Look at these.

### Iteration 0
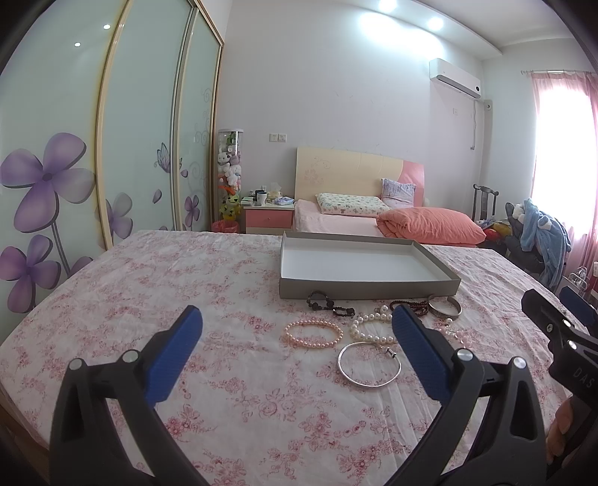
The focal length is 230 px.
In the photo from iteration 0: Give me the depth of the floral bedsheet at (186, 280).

It's 0.352 m away.


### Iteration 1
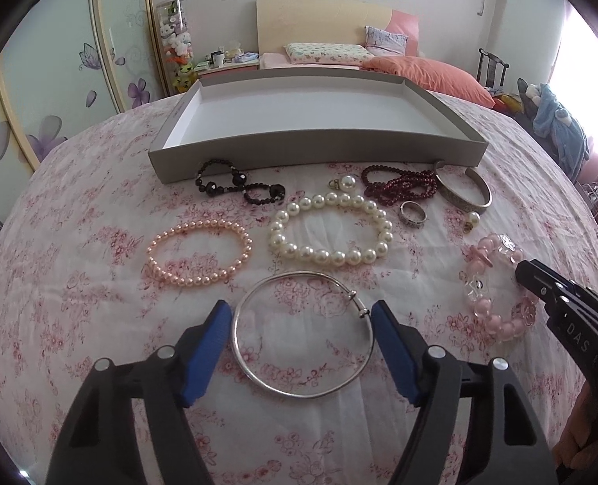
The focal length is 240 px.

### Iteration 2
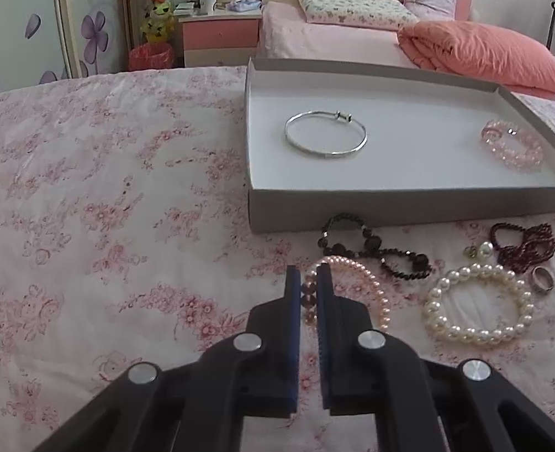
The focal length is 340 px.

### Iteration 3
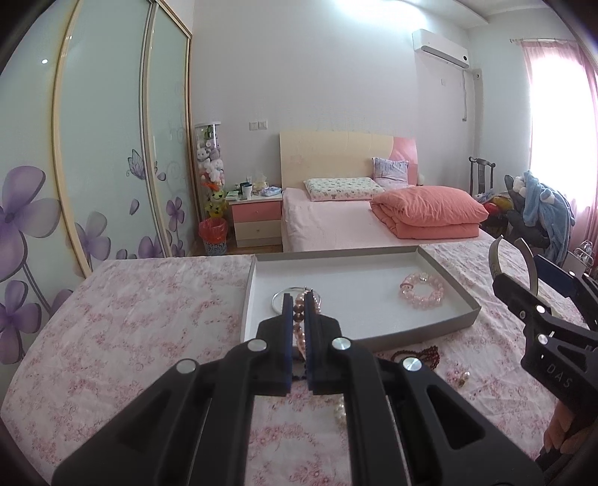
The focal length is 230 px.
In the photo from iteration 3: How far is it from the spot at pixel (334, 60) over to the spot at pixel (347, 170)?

1.195 m or so.

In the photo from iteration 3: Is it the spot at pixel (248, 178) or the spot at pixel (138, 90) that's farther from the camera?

The spot at pixel (248, 178) is deeper.


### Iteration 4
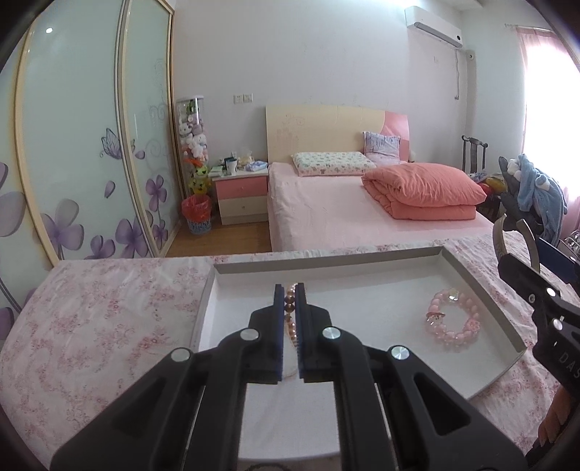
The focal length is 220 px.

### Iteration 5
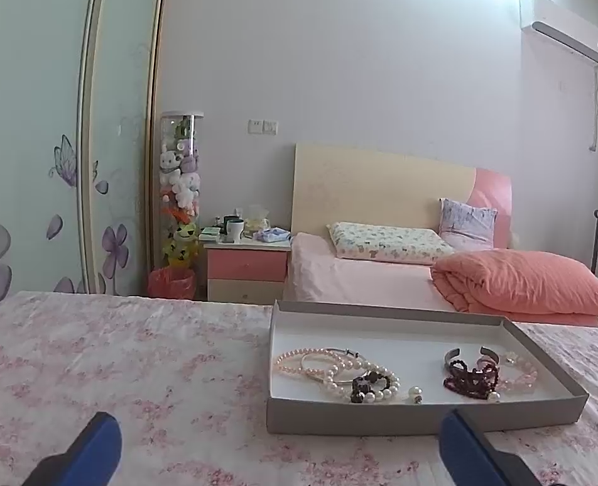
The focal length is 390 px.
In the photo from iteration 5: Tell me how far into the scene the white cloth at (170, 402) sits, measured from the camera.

That's 0.303 m.

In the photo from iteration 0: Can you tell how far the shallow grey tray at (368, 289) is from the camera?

Approximately 0.330 m.

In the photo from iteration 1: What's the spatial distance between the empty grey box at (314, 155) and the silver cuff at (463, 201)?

Best guess: 0.131 m.

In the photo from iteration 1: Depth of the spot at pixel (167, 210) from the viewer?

0.163 m.

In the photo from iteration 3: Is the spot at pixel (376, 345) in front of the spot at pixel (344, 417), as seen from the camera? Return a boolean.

false

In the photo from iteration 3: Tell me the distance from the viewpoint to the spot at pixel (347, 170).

The depth is 2.178 m.

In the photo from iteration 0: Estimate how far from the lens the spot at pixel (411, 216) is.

The camera is 1.337 m from the spot at pixel (411, 216).

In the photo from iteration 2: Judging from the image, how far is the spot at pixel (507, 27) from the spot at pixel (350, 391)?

Somewhere around 3.149 m.

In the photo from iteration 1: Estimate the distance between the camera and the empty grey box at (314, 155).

Around 0.182 m.

